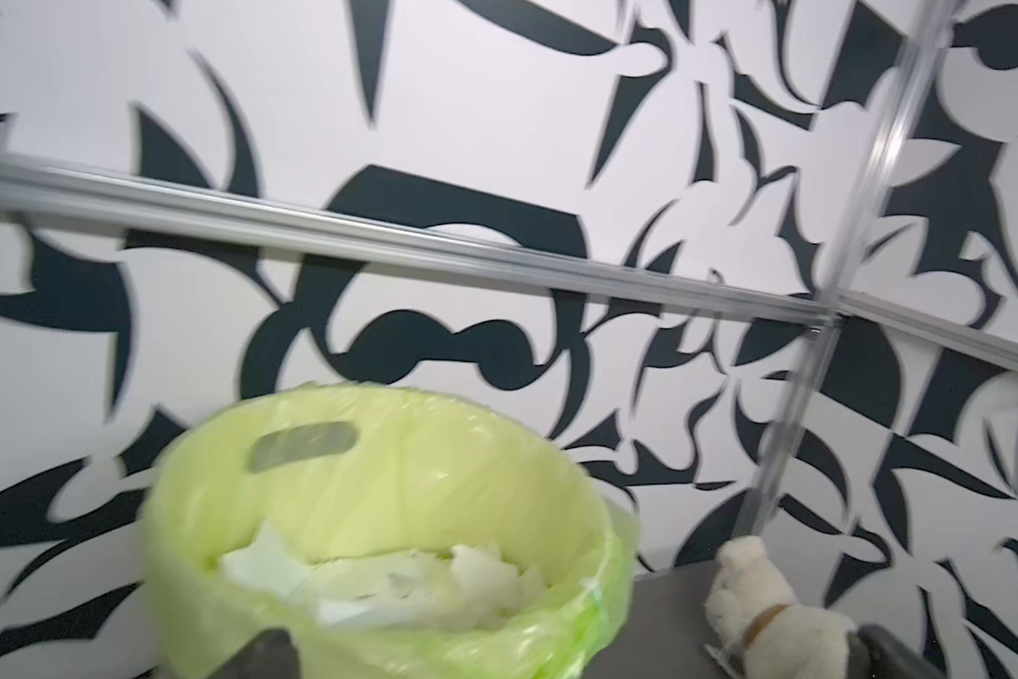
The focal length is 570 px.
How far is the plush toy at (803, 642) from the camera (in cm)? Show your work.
Physical size ≈ 13.4 cm
Edges: (742, 673), (850, 620)
Size in the image = √((850 - 742)² + (673 - 620)²) = 120 px
Depth = focal length · physical size / size in the image = 570 · 13.4 / 120 = 63.6 cm
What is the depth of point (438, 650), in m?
0.242
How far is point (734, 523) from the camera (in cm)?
101.1
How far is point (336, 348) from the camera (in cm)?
53.7
